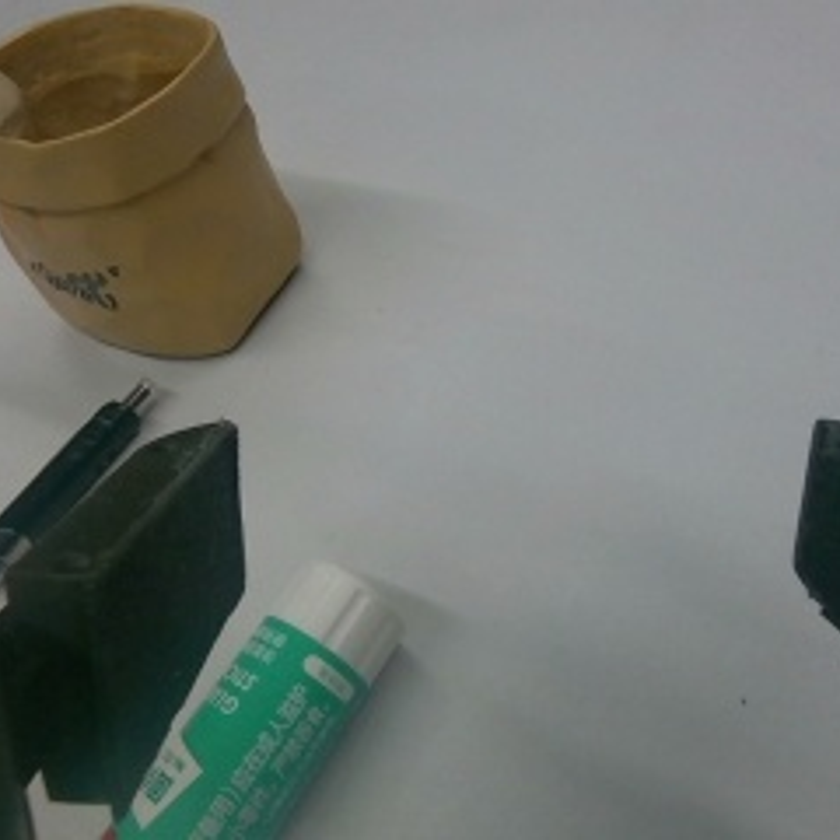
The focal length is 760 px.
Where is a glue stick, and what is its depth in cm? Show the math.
Position in the image: (243, 757)
Edges: (213, 692), (322, 761)
Size in the image = sqrt((322 - 213)^2 + (761 - 692)^2) = 129 px
Real size ≈ 2.4 cm
Depth = focal length * real size / size in the image = 760 * 2.4 / 129 = 14.1 cm
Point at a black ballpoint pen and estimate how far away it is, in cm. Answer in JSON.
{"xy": [92, 449], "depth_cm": 20.5}
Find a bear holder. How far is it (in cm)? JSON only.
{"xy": [155, 271], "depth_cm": 20.2}
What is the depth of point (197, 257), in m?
0.20
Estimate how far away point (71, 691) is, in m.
0.07
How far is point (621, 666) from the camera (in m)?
0.15
